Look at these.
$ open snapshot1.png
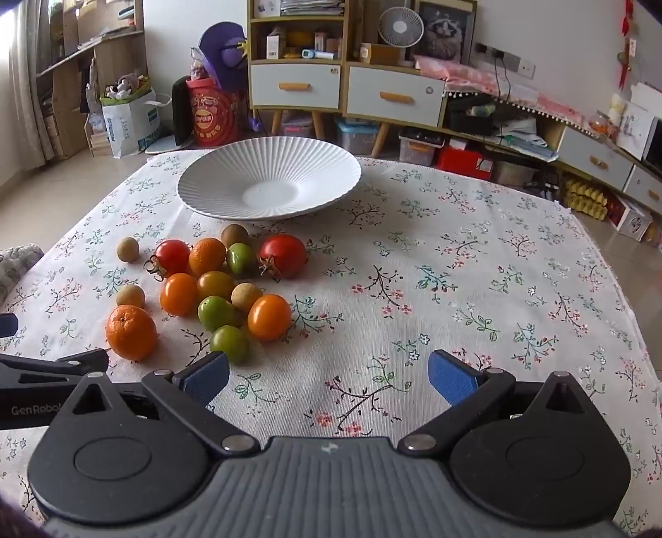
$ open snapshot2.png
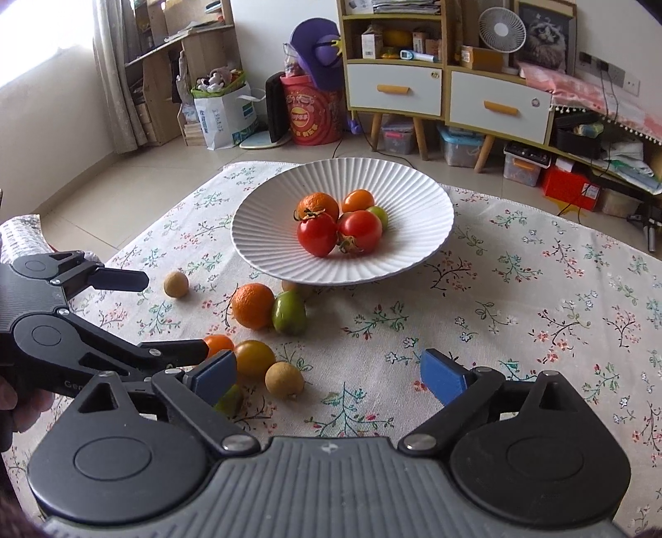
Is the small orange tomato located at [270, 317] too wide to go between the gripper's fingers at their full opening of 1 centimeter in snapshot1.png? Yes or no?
Yes.
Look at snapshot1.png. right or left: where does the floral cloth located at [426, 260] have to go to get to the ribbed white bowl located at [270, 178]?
Left.
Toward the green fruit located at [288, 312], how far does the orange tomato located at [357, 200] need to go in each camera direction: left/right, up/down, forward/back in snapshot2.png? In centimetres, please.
5.8 centimeters to the left, 10.3 centimeters down, 7.4 centimeters back.
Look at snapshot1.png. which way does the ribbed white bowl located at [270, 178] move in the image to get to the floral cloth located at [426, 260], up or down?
Down.
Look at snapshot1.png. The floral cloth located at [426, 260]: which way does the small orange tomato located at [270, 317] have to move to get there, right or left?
Right.
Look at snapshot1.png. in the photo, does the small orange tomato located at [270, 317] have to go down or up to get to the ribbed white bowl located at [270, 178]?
Up.
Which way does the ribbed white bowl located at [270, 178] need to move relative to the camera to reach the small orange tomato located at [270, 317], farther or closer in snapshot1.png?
Closer.
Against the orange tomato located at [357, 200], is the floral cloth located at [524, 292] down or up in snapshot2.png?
Down.
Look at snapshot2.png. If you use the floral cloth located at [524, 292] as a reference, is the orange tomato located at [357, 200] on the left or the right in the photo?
Left.
